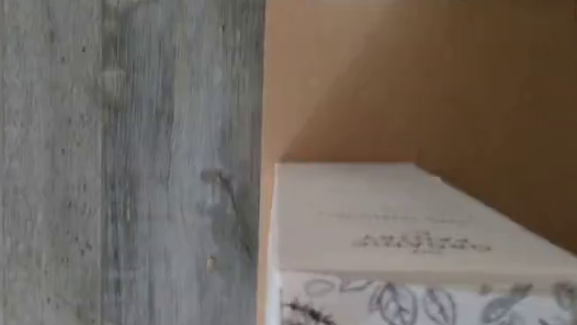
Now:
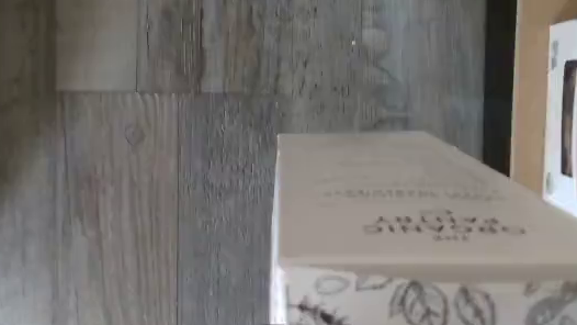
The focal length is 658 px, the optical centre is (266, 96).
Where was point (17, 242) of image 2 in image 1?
out of view
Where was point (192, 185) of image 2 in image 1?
out of view
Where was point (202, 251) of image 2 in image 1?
out of view
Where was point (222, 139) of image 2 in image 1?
out of view
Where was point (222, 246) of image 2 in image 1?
out of view
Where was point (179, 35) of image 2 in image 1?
out of view
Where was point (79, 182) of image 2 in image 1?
out of view
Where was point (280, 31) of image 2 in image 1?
out of view
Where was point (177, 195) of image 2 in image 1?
out of view
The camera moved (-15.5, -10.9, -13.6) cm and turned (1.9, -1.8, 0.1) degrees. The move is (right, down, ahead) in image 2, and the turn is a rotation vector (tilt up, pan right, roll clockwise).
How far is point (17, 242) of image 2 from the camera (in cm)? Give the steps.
In image 1: out of view, so can't triangulate
Estimated depth ≈ 52.0 cm
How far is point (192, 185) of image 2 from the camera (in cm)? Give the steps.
In image 1: out of view, so can't triangulate
Estimated depth ≈ 51.9 cm
